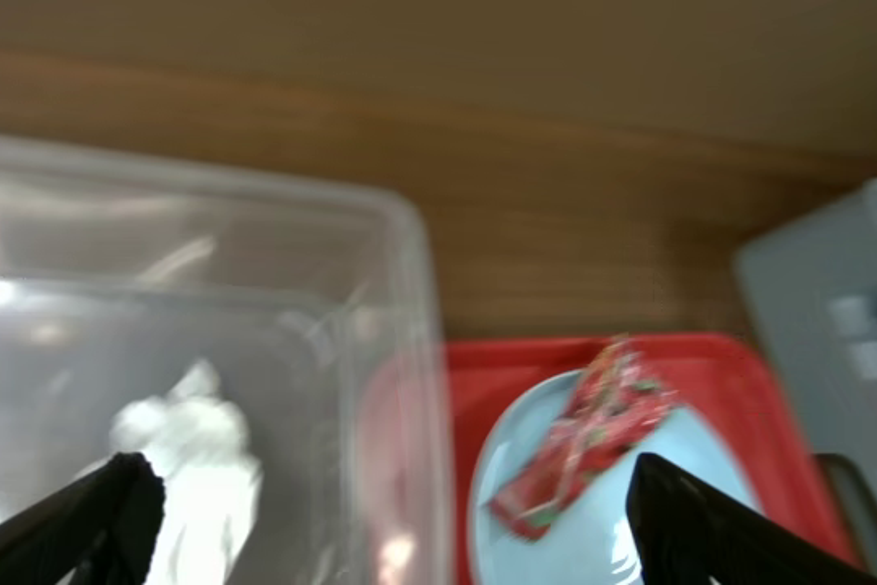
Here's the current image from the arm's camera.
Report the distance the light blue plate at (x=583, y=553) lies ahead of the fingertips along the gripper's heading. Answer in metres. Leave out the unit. 0.123
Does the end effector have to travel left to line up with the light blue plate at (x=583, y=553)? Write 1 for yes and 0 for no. 0
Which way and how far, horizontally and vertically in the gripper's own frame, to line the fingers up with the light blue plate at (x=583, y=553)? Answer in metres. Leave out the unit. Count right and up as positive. [0.103, -0.179]
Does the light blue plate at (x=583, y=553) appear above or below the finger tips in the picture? below
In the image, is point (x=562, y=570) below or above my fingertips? below
